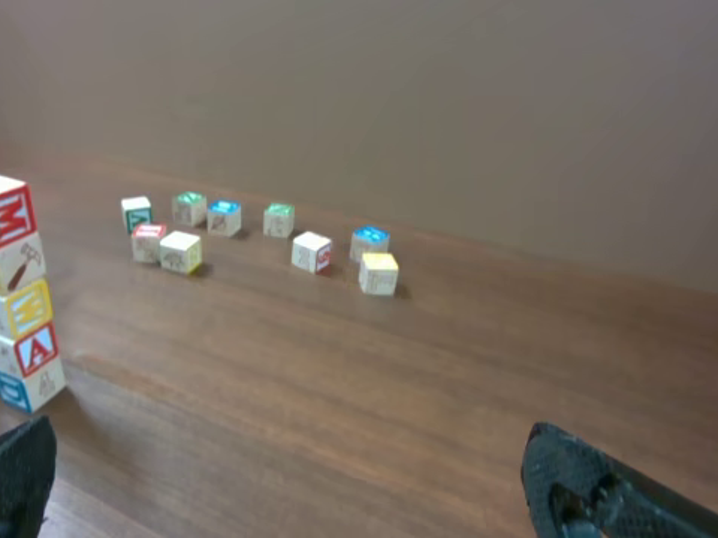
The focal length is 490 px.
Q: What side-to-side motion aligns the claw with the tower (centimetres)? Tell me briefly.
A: Around 16.2 cm to the left.
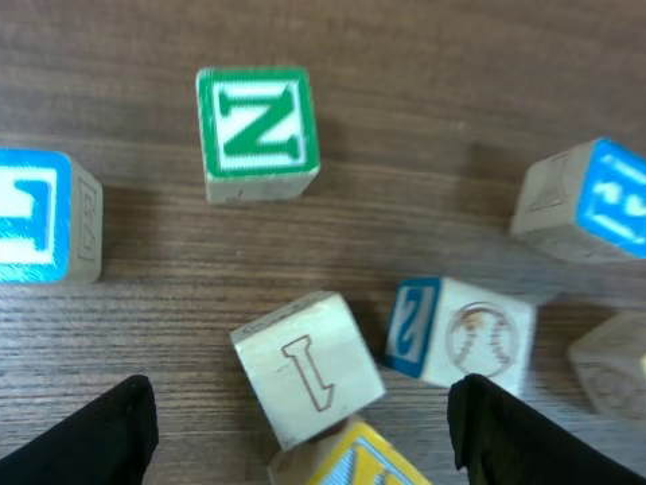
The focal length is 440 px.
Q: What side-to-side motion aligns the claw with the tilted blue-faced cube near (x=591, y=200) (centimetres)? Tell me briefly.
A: Around 8.5 cm to the right.
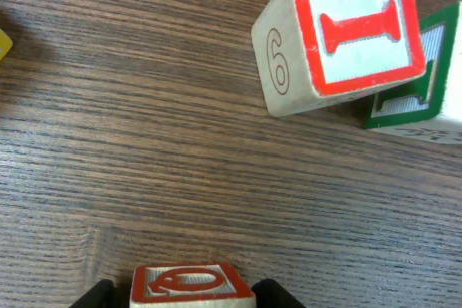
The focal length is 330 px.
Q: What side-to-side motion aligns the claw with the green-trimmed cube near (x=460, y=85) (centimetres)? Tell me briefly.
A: Around 6.8 cm to the right.
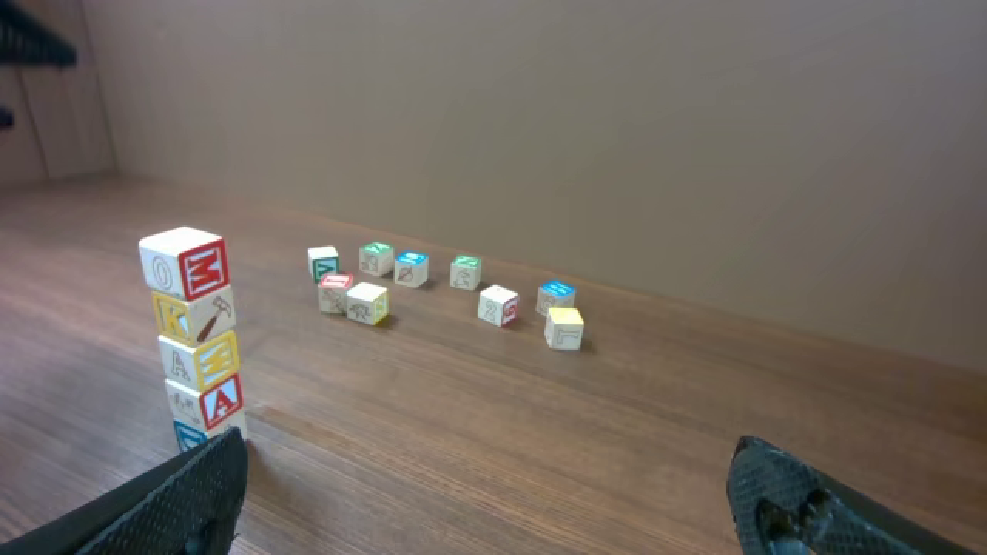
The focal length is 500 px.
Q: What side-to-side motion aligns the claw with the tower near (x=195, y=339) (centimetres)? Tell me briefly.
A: Around 16.9 cm to the left.
